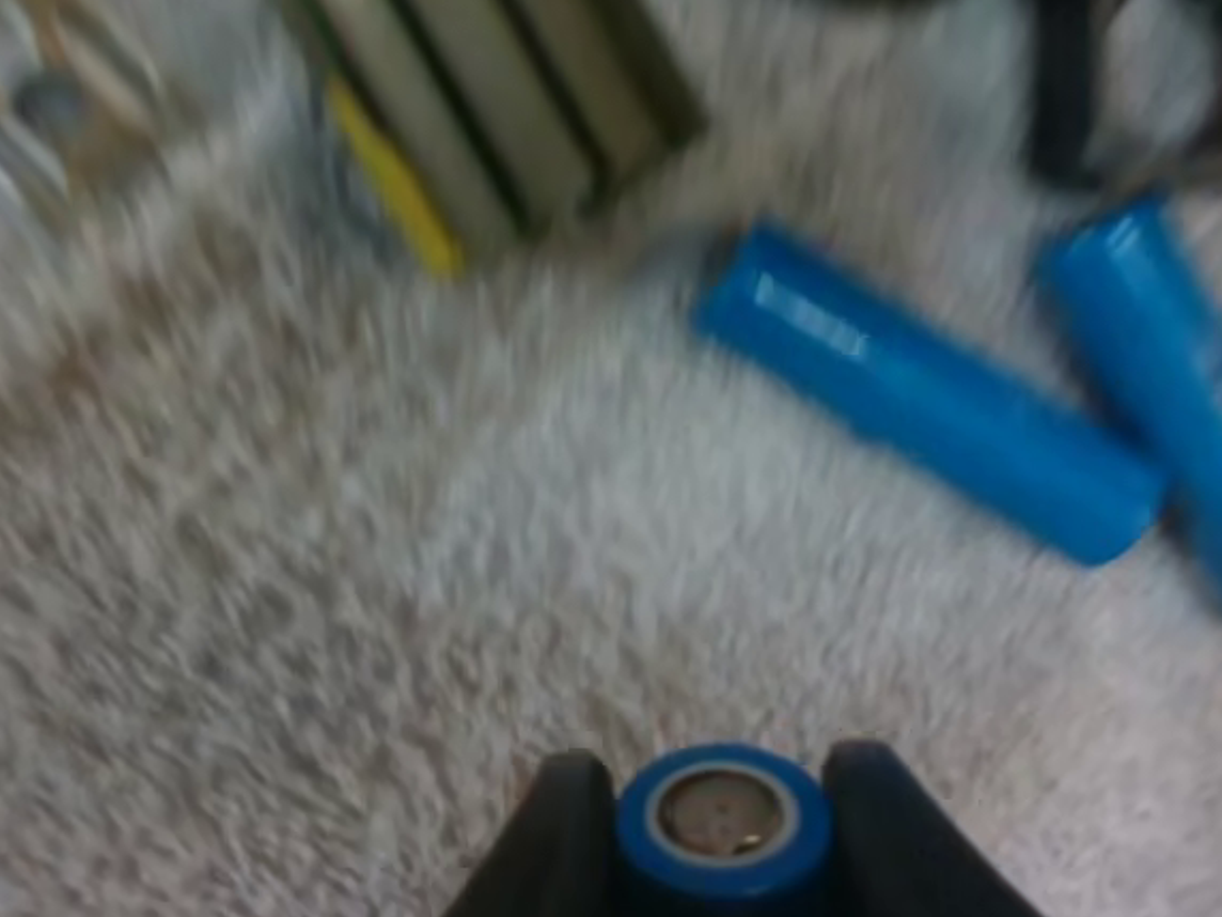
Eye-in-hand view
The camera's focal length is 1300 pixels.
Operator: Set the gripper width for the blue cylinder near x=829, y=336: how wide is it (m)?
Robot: 0.016
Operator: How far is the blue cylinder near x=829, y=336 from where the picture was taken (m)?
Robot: 0.165
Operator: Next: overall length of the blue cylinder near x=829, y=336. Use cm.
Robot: 6.4
